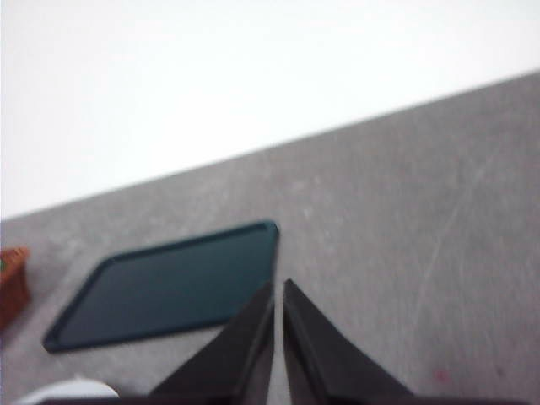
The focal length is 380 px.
1. How far across, left or right, is the dark tray at 170,288 from the jaws?
left 12.4 centimetres
